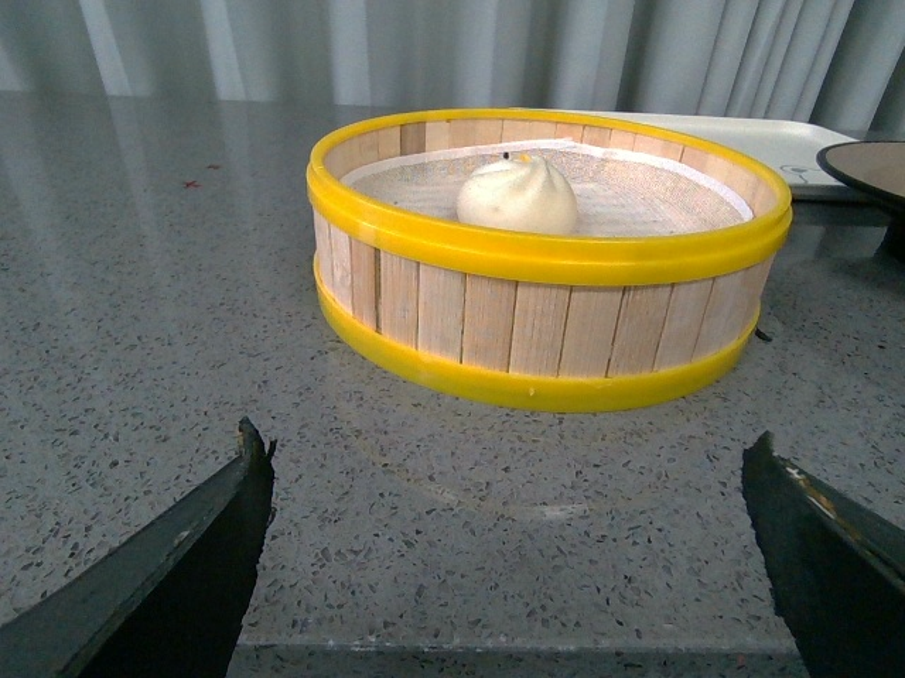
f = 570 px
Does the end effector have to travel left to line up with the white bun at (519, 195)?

No.

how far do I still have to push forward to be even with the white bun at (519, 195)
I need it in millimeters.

173

